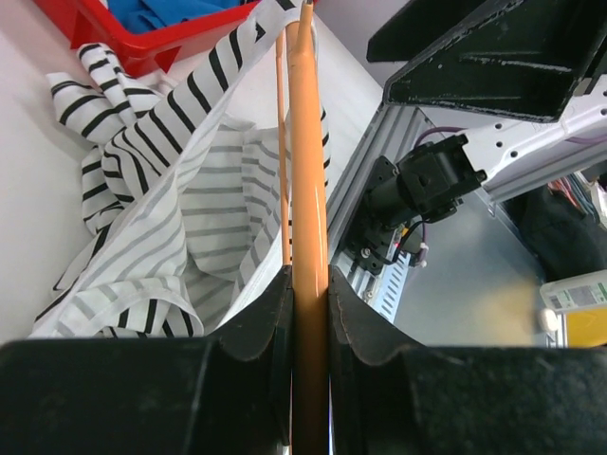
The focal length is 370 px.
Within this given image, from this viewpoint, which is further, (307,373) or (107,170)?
(107,170)

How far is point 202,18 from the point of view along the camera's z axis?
0.36 metres

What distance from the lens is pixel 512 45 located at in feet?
0.53

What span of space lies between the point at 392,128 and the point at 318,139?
1.839ft

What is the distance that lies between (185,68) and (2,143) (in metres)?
0.20

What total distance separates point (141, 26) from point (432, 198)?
0.36 m

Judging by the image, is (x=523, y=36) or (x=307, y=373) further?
(x=523, y=36)

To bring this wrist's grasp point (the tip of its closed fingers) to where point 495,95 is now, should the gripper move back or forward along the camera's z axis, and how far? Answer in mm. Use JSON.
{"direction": "forward", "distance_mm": 26}

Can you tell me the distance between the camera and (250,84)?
47.5cm

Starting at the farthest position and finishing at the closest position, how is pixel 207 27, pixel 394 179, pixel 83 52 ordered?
pixel 394 179 > pixel 207 27 > pixel 83 52

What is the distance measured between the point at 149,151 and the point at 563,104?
0.26 metres

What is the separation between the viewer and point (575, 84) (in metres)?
0.16

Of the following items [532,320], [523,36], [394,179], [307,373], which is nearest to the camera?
[307,373]

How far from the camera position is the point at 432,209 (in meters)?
0.43

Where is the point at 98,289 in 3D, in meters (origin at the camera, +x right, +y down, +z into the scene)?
(-0.141, 0.041, 0.246)

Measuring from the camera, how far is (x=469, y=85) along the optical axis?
0.17m

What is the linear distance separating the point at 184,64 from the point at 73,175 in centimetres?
18.8

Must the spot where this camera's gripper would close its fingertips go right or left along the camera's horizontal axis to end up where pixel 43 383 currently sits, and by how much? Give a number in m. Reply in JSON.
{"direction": "left", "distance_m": 0.024}

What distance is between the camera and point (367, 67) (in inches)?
26.85

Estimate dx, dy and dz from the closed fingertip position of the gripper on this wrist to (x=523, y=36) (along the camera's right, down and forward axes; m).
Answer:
(0.092, -0.102, 0.009)

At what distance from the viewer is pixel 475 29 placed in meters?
0.16

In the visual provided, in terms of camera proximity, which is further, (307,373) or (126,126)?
(126,126)

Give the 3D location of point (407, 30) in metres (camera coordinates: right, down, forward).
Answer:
(0.056, -0.111, 0.206)

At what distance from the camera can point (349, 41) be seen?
2.169ft

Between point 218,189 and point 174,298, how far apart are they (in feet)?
0.34

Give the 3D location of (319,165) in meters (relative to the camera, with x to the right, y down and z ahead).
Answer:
(0.004, -0.021, 0.126)

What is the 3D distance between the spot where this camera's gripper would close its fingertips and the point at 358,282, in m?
0.33
